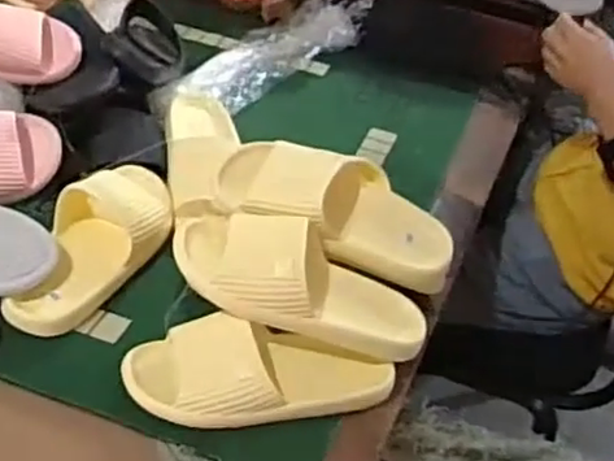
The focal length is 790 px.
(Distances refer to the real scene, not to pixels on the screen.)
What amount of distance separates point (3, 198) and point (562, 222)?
83.6 cm

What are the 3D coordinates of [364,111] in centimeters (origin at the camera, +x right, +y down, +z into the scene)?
(8.5, -18.0, 125.3)

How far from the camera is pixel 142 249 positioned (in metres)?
0.863

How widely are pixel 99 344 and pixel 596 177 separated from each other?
80.3cm

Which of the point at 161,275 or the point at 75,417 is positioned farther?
the point at 161,275

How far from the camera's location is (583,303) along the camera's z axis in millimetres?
1236

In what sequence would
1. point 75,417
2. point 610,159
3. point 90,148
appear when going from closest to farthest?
point 75,417 → point 90,148 → point 610,159

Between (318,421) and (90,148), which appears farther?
(90,148)

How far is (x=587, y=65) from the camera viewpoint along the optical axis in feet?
3.670

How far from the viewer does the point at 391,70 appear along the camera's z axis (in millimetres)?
1433

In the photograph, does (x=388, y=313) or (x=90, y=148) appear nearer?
(x=388, y=313)

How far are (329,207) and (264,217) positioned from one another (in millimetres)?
67

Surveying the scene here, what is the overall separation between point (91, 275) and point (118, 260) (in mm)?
37

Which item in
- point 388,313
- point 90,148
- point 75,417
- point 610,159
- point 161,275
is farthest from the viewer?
point 610,159

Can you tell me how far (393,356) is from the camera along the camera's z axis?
2.526ft

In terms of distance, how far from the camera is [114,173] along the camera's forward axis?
93.6cm

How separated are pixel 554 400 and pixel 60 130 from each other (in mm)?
836

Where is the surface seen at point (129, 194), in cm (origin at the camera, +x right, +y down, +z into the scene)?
(-21.0, -4.2, 92.8)

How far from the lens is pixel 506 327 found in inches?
48.06

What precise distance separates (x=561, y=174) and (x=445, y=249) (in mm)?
501

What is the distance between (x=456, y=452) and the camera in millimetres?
871

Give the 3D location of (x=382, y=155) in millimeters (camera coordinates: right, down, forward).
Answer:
(109, -109, 1206)

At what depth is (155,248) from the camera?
880mm
